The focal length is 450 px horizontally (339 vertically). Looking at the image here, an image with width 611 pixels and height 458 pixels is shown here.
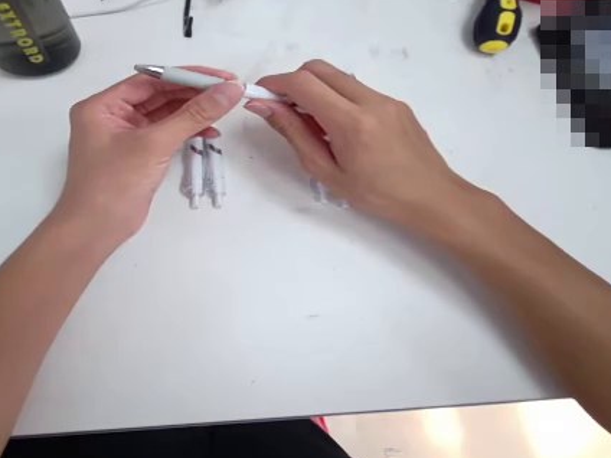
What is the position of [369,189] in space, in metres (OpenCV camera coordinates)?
(0.036, -0.033, 0.280)

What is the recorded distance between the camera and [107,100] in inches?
9.38

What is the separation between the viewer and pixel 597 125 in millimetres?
434

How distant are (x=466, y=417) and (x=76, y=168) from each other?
3.679 ft

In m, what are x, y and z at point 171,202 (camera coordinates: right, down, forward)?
(-0.099, -0.026, 0.320)

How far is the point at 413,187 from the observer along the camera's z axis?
0.28 meters

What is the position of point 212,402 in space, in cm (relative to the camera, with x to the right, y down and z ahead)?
(-6.1, 14.1, 30.3)

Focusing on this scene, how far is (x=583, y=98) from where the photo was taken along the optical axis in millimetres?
435

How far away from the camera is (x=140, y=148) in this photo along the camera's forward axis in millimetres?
229

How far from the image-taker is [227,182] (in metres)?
0.33

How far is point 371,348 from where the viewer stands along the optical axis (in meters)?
0.33

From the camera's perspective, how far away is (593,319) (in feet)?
1.00

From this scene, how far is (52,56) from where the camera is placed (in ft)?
1.03

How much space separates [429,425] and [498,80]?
978 mm

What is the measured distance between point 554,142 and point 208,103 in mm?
330

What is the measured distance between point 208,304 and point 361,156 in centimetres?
16.3
